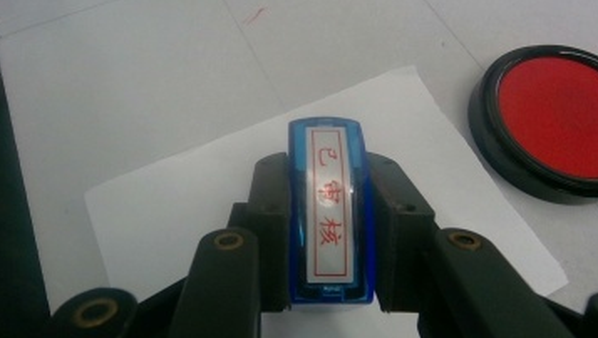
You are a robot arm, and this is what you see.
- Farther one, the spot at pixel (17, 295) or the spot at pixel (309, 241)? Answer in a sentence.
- Of the spot at pixel (17, 295) and the spot at pixel (309, 241), the one farther from the camera is the spot at pixel (17, 295).
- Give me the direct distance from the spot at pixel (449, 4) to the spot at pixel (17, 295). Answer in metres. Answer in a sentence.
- The distance of the spot at pixel (449, 4) from the spot at pixel (17, 295) is about 0.229 m.
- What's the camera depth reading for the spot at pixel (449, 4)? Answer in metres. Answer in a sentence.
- The spot at pixel (449, 4) appears at a camera distance of 0.183 m.
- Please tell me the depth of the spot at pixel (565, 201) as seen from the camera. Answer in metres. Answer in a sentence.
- The spot at pixel (565, 201) lies at roughly 0.140 m from the camera.
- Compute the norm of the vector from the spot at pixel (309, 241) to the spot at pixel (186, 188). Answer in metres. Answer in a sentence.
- Measured point to point, the spot at pixel (309, 241) and the spot at pixel (186, 188) are 0.082 m apart.
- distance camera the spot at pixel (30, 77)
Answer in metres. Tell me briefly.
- The depth of the spot at pixel (30, 77) is 0.160 m.
